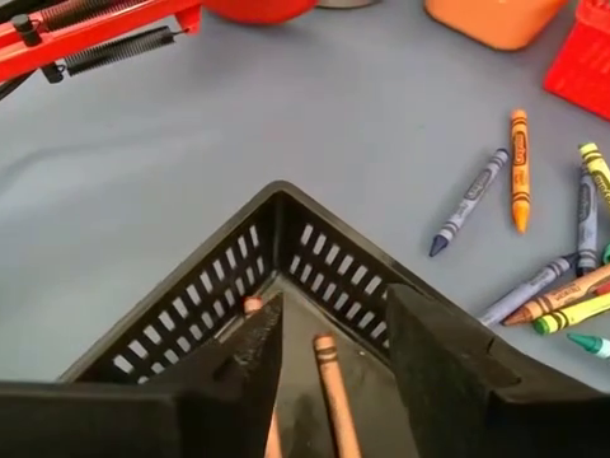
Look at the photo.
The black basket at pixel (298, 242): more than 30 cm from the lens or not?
No
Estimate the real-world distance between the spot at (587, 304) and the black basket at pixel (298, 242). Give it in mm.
150 mm
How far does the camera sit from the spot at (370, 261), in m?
0.158 m
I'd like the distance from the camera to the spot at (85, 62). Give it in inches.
7.8 in
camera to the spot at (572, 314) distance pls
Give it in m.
0.206 m
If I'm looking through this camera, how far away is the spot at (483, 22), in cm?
29.6 cm
